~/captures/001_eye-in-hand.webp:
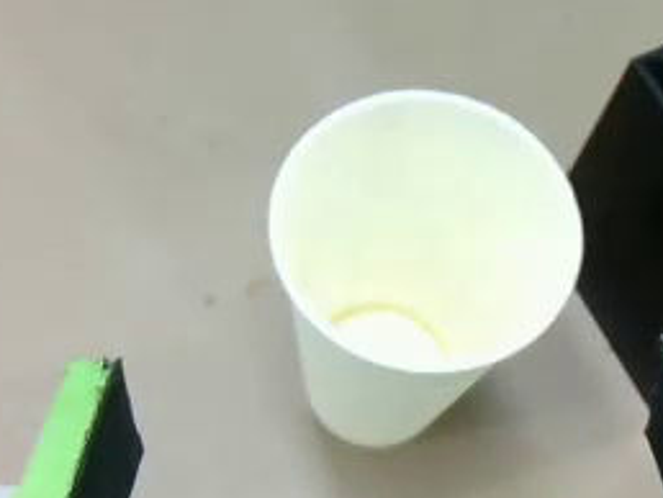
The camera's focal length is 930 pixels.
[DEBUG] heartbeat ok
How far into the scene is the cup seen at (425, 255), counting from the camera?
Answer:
About 13.6 inches.
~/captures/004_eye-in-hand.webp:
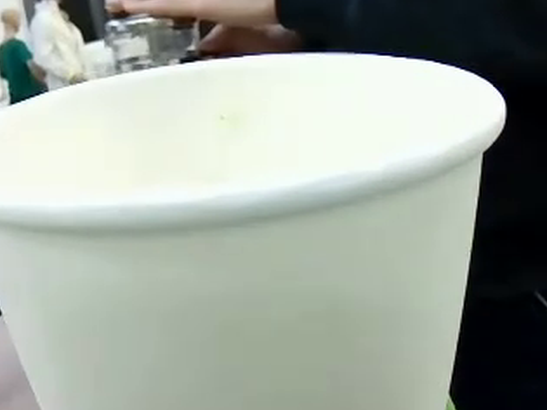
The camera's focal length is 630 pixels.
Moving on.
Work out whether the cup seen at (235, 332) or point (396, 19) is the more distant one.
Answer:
Point (396, 19) is farther.
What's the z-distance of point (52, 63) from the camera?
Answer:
Roughly 153.6 inches from the viewpoint.
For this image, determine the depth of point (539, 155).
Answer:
17.3 inches from the camera.
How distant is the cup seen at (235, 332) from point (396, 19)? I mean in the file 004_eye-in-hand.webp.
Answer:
They're about 14.6 inches apart.
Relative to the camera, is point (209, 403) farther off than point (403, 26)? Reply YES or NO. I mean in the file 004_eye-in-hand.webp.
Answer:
NO.
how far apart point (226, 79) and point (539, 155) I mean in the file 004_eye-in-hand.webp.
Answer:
It's about 14.2 inches.
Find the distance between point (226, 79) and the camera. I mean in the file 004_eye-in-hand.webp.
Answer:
Roughly 5.6 inches.
